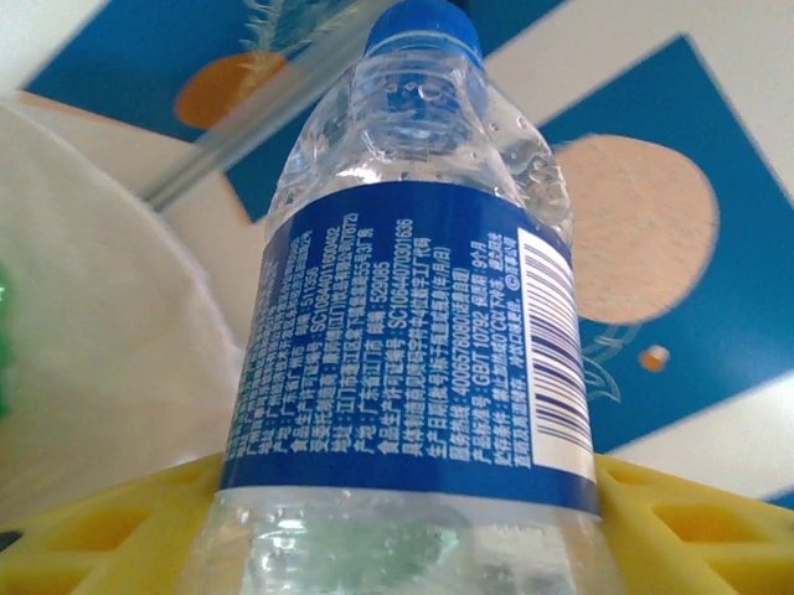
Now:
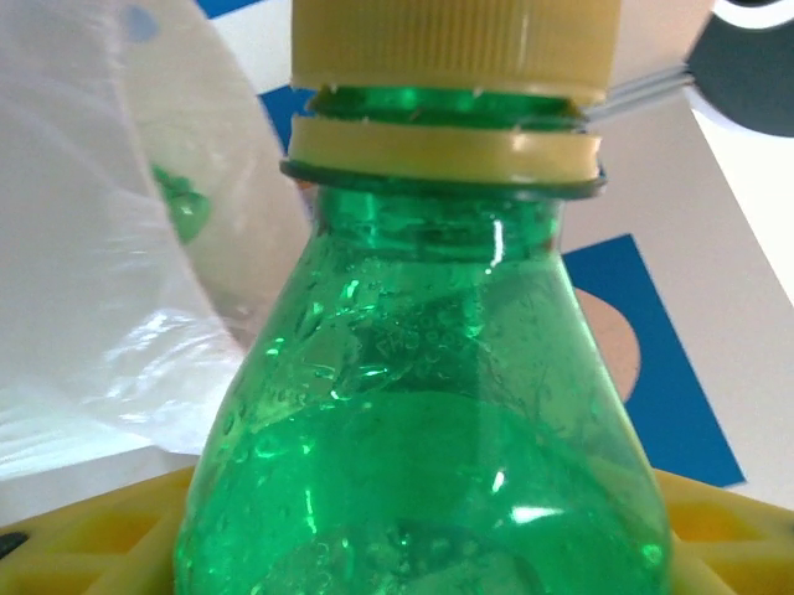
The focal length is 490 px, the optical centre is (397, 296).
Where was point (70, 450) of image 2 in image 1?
out of view
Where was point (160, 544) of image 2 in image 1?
on the gripper
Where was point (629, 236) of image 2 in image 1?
[683, 38]
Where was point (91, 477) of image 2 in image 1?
hidden
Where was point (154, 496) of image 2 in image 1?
on the gripper
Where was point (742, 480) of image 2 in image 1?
out of view
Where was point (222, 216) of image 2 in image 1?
[47, 266]
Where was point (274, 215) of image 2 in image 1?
[116, 241]
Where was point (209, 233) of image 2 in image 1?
[43, 294]
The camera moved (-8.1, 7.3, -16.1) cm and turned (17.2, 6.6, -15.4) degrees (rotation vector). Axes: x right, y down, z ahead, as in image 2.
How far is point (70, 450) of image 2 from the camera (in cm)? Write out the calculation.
In image 1: out of view, so can't triangulate
Depth by eye ≈ 24.1 cm
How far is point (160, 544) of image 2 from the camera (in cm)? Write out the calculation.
In image 1: it moves with the camera, so can't triangulate
Depth by eye ≈ 6.2 cm
